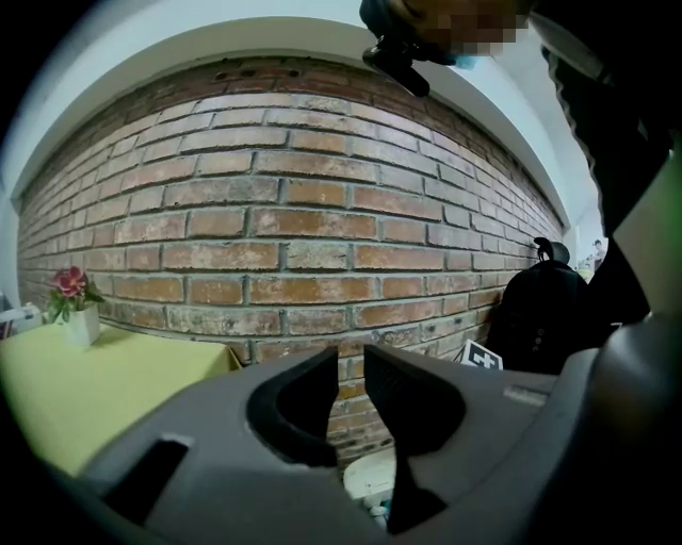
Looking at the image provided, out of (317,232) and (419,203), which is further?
(419,203)

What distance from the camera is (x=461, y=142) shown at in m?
0.372

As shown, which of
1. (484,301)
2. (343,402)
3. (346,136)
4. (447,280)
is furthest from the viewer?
(484,301)

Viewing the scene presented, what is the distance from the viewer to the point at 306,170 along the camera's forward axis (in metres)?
0.263

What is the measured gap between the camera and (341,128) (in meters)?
0.274

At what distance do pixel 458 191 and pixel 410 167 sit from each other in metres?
0.171

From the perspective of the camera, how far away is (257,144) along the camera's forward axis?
235 millimetres

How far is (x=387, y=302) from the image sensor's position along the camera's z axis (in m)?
0.322

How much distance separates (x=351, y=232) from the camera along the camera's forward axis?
0.292 m

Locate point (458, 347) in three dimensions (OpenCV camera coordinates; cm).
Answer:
(34.1, 23.2, 39.7)

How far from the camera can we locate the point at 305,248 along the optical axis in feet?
0.891

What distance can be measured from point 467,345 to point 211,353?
39.1cm

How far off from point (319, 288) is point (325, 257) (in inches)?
2.28

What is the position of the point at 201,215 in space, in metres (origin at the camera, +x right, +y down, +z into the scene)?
(-0.250, -0.096, 0.220)

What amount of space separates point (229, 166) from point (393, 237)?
344 millimetres

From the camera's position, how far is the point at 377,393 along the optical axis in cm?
9.2

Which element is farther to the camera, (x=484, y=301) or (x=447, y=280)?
(x=484, y=301)

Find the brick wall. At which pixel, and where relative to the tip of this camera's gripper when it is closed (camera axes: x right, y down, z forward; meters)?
(297, 223), offset (-0.089, -0.136, 0.156)
